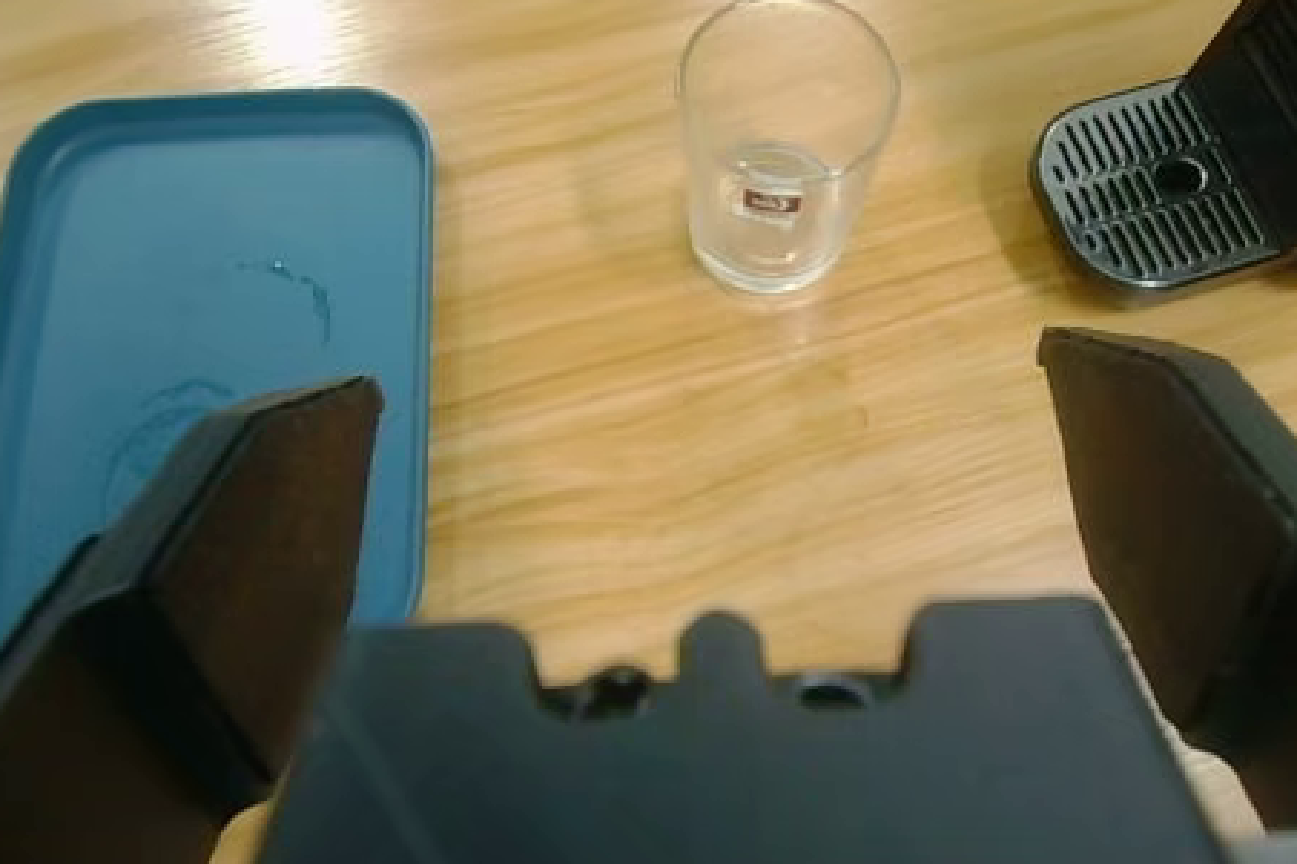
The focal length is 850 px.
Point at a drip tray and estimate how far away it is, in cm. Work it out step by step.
Pixel: (1134, 185)
Endpoints: (1091, 101), (1190, 282)
Span in the image = √((1190 - 1091)² + (282 - 101)²) = 206 px
Physical span ≈ 8.2 cm
Distance = focal length · physical span / span in the image = 850 · 8.2 / 206 = 33.8 cm
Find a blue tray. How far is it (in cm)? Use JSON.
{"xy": [199, 251], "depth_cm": 34.0}
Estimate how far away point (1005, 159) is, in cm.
35.9
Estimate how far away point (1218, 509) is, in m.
0.08
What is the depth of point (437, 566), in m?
0.31
